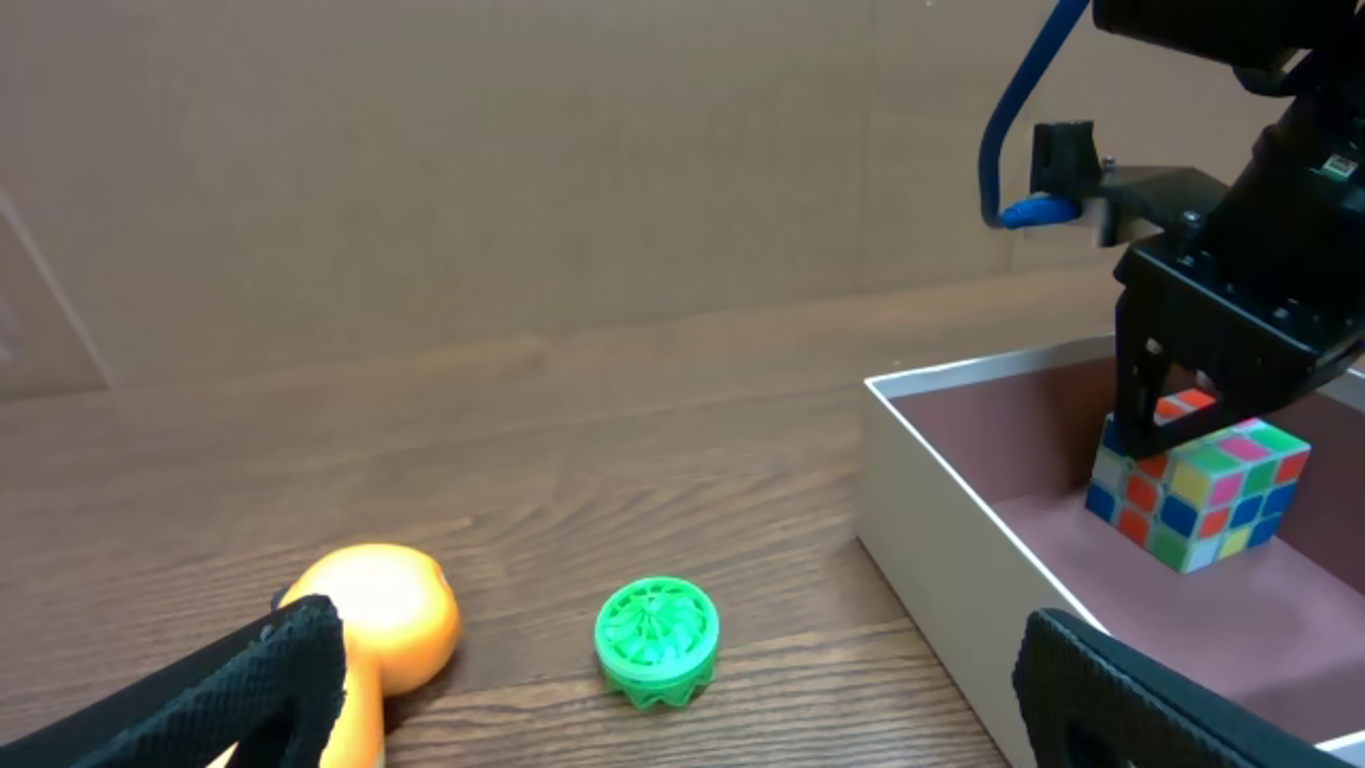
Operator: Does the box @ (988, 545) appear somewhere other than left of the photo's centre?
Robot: Yes
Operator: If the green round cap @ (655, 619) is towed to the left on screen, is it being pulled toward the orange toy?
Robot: Yes
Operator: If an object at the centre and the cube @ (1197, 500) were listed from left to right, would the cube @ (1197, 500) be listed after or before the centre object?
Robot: After
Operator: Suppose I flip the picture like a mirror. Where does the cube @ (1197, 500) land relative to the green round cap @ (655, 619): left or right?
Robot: Left
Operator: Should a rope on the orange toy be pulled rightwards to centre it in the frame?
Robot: Yes
